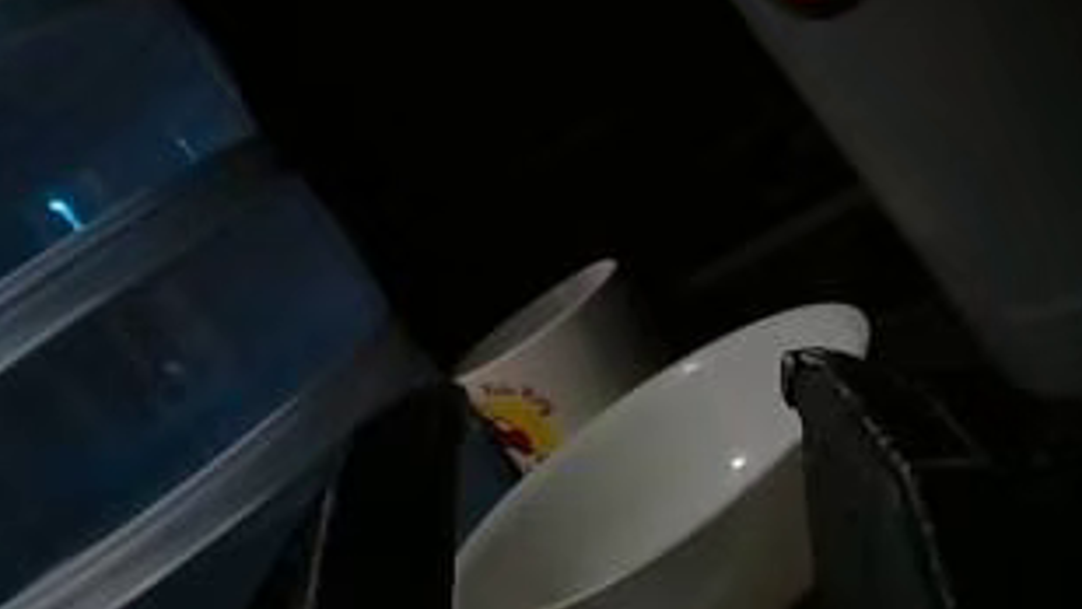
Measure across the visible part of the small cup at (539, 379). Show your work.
Actual size ≈ 7.6 cm
Opposite edges: (489, 416), (634, 312)
Size in pixels = sqrt((634 - 489)^2 + (416 - 312)^2) = 178 px
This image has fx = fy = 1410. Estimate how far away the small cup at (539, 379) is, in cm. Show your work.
Depth = focal length * actual size / size in pixels = 1410 * 7.6 / 178 = 60.2 cm
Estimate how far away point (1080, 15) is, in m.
0.373
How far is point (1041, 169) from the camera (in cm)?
38.7
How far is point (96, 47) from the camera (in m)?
0.624
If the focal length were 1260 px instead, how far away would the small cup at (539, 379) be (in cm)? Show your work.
Depth = focal length * actual size / size in pixels = 1260 * 7.6 / 178 = 53.8 cm
